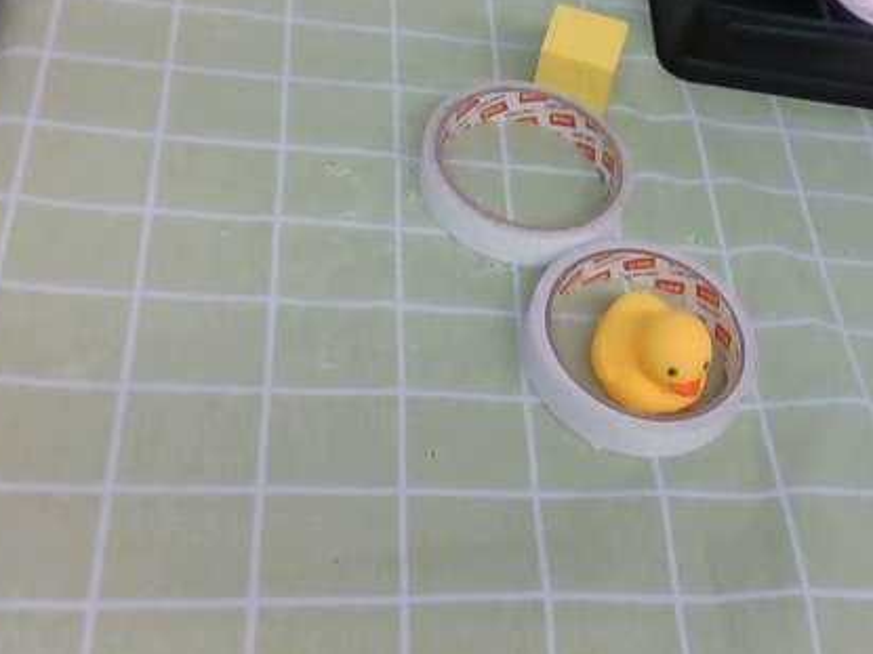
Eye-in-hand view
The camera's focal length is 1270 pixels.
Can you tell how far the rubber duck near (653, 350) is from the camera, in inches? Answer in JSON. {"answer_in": 18.9}
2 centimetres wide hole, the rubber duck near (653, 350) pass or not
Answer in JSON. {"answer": false}
